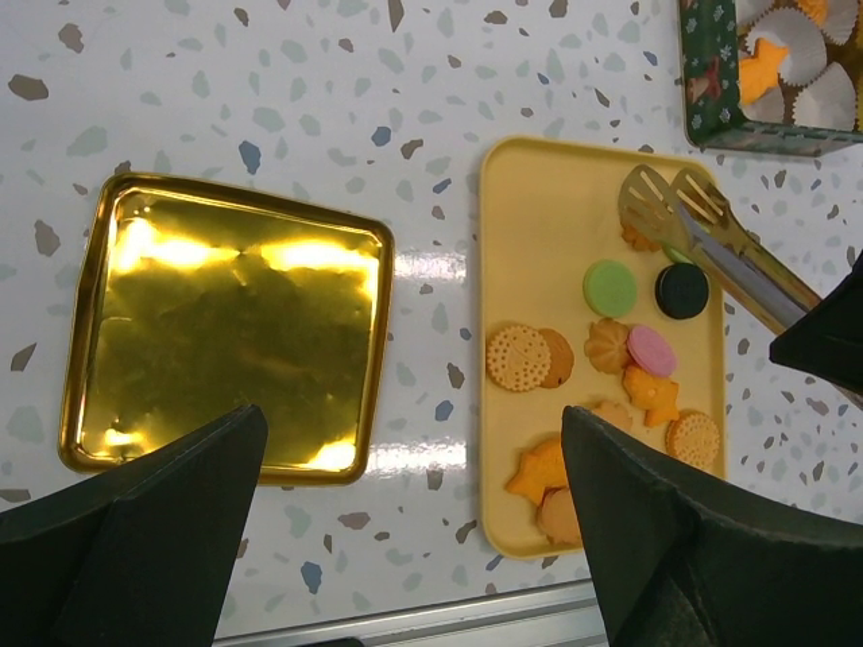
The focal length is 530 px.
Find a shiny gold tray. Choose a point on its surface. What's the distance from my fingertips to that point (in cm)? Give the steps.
Where the fingertips would meet: at (410, 415), depth ≈ 14.8 cm
Shiny gold tray: at (225, 297), depth ≈ 32.6 cm
Forward = object depth − fingertip depth = 32.6 − 14.8 = 17.8 cm
Right of the fingertips ≈ -12.5 cm
Down from the fingertips ≈ -4.4 cm
Distance = √(forward² + right² + down²) = √(17.8² + (-12.5)² + (-4.4)²) = 22.2 cm
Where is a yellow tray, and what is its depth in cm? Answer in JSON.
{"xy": [549, 223], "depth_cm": 39.9}
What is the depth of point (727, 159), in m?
0.46
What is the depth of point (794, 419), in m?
0.48
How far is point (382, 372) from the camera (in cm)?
35.7
